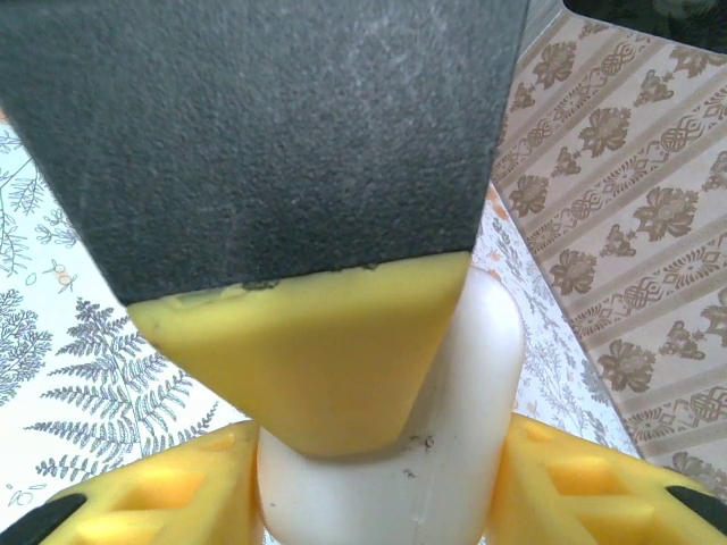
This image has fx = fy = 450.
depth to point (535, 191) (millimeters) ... 682
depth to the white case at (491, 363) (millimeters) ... 71
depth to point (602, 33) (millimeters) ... 606
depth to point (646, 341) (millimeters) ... 544
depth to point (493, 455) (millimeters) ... 74
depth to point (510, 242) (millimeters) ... 620
